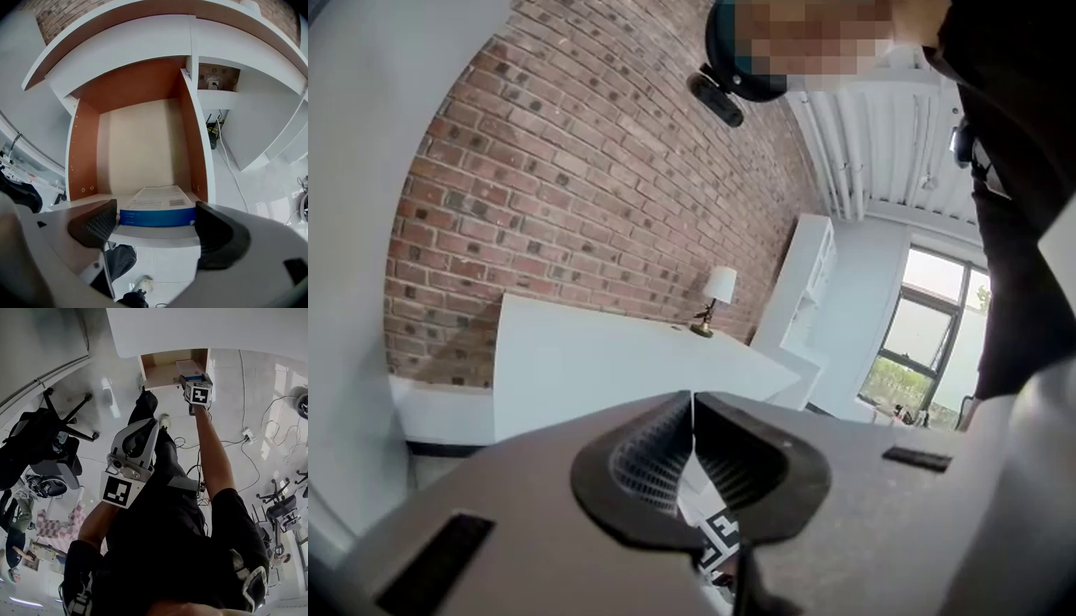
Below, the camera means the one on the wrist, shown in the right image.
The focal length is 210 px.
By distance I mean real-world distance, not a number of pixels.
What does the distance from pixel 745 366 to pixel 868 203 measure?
2.997 m

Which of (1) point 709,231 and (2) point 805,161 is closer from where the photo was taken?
(1) point 709,231

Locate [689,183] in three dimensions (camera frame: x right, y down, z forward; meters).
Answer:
(-0.013, -0.565, 0.864)

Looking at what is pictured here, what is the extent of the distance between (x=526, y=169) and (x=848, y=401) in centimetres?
339.8

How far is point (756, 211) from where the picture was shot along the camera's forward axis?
1292mm

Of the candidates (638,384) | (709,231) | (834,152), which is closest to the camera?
(638,384)

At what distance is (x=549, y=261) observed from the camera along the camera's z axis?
61.5 cm

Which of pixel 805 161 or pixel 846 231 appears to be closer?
pixel 805 161

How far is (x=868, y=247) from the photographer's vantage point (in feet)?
7.237

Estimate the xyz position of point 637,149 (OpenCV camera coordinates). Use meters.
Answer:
(-0.205, -0.584, 0.649)

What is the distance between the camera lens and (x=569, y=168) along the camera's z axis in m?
0.536

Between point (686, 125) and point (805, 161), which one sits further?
point (805, 161)

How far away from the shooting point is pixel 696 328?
113.2 cm

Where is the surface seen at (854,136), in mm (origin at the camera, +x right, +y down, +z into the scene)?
(1266, -1305, 1074)

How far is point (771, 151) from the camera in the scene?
1.156 m

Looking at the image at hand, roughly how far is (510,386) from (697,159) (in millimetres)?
1038

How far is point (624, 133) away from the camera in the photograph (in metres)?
0.593

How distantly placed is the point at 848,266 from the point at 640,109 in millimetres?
2867

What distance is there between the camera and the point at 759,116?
0.968 m

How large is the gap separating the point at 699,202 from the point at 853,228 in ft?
8.599

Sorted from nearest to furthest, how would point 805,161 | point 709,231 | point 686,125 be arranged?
1. point 686,125
2. point 709,231
3. point 805,161

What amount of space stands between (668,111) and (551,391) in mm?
999

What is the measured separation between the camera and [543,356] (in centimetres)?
38.4
